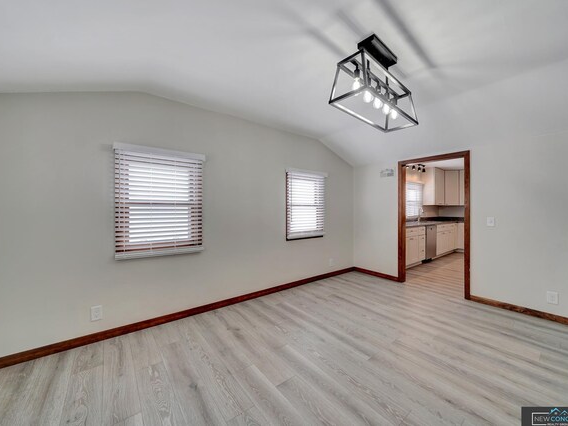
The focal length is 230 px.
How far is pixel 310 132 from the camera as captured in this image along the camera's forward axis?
3.84 meters

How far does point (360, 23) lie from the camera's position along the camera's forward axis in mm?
1598

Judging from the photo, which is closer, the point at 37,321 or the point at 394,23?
the point at 394,23

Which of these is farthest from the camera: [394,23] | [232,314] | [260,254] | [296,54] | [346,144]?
[346,144]

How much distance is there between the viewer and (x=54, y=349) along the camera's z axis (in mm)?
1992

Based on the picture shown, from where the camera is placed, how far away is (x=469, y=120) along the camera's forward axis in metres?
2.93

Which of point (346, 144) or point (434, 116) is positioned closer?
point (434, 116)

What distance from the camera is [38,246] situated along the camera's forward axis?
1.93 m

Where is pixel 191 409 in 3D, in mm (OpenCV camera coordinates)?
(-610, 1286, 1476)

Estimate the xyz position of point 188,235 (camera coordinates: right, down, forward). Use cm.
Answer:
(-117, 27, 274)

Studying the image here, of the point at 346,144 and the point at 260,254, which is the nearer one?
the point at 260,254

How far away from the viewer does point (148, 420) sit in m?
1.39

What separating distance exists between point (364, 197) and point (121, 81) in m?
4.15

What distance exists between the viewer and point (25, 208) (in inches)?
74.0

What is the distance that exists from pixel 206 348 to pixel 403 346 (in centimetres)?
184

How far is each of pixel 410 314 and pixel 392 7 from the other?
300 cm

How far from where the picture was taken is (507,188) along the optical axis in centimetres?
304

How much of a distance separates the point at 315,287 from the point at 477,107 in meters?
3.18

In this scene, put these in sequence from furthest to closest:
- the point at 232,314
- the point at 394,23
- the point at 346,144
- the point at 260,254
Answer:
the point at 346,144
the point at 260,254
the point at 232,314
the point at 394,23

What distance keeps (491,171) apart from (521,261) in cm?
118

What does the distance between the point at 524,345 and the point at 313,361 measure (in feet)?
6.55

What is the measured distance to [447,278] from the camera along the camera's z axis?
171 inches

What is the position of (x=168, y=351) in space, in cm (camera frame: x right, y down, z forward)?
(-107, 128, 207)
